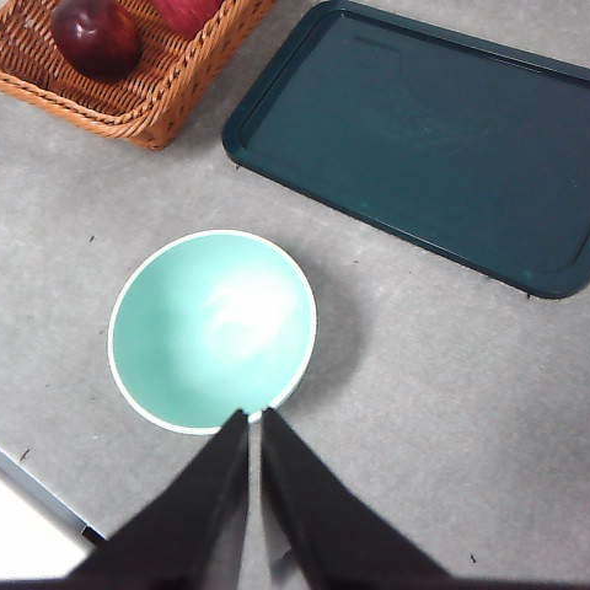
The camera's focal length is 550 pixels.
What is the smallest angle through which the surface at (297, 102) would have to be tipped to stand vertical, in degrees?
89
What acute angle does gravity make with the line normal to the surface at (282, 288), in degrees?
64
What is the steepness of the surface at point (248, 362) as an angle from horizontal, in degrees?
17
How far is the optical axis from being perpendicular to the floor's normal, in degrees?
66
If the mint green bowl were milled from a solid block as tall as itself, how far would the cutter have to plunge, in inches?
2.2
